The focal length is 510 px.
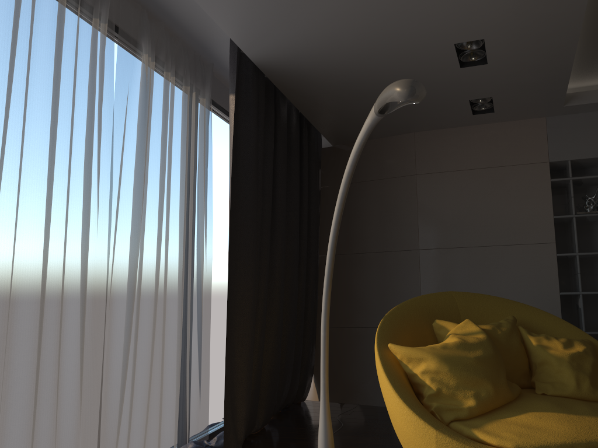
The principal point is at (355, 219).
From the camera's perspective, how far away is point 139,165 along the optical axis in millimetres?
2849

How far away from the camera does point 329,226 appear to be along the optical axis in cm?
511

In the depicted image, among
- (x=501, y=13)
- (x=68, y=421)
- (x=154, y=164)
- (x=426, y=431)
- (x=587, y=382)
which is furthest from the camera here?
(x=154, y=164)

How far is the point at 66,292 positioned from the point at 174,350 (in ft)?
3.08

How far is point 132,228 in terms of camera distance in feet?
9.13

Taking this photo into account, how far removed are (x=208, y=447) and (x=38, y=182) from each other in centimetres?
200

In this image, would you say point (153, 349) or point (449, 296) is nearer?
point (153, 349)

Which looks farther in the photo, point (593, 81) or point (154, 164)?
point (593, 81)

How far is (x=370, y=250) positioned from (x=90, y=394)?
2841mm

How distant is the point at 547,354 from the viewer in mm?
2764

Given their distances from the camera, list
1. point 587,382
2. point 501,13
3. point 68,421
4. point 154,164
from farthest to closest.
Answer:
point 154,164, point 501,13, point 587,382, point 68,421

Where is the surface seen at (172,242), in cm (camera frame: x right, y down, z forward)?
(-115, 15, 324)

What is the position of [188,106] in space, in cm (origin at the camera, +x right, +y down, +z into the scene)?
(-111, -75, 341)

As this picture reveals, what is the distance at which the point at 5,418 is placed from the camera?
2036 millimetres

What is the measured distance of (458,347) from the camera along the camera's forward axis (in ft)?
8.39

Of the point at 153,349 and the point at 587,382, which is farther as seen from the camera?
the point at 153,349

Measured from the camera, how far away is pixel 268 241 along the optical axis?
3.79m

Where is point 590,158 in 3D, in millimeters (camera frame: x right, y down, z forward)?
(1988, -507, 4341)

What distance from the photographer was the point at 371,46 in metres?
3.15

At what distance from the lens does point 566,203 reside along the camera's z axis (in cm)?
466

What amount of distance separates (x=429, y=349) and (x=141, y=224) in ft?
5.49

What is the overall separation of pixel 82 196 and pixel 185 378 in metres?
1.41

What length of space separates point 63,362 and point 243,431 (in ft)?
3.99
